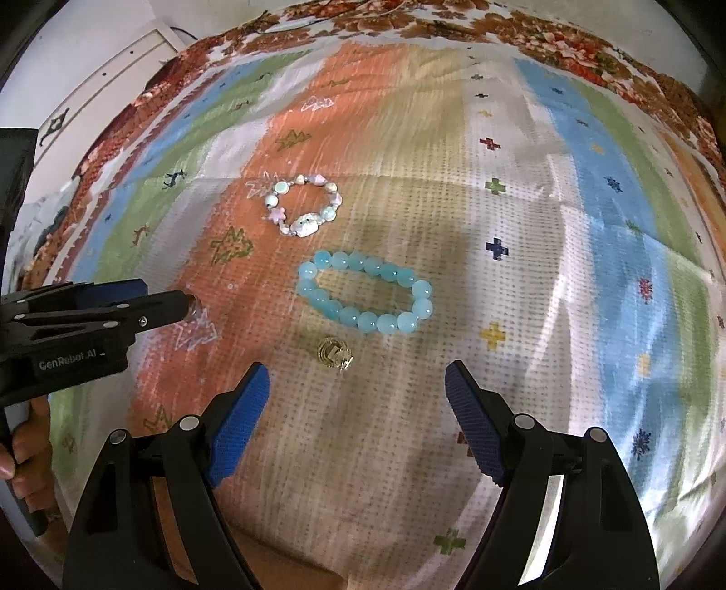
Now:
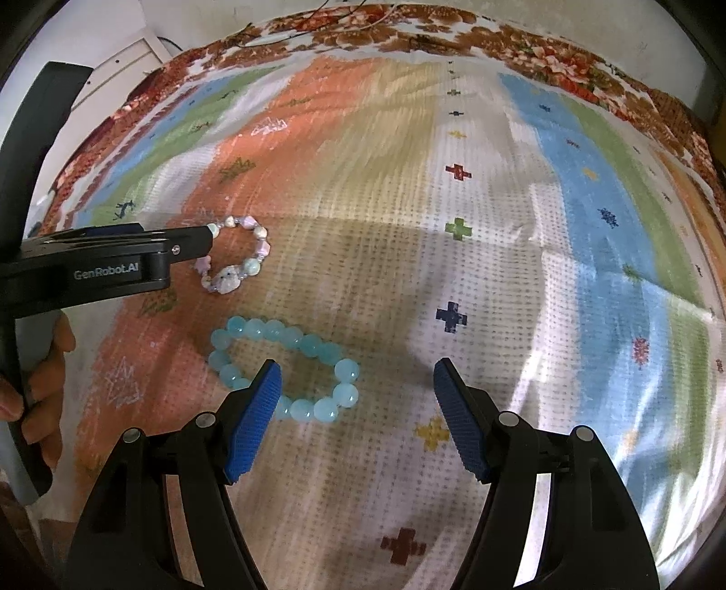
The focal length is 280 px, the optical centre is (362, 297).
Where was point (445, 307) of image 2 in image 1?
[492, 242]
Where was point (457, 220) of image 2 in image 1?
[494, 180]
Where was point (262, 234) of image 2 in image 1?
[333, 188]
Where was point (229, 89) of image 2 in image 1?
[262, 72]
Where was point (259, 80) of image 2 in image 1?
[292, 63]
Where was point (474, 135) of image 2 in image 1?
[499, 114]
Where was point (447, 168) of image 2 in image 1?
[481, 140]
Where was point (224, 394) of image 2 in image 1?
[312, 318]
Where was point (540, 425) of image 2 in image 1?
[571, 335]
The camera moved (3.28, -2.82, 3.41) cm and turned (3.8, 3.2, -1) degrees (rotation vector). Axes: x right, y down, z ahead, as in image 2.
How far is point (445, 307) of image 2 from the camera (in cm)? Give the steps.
Same point in image 1: (492, 242)
Lens distortion: too large to triangulate
Depth by eye ≈ 13.8 cm
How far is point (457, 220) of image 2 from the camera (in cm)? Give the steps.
Same point in image 1: (494, 180)
Lens distortion: too large to triangulate
Depth by eye ≈ 16.2 cm
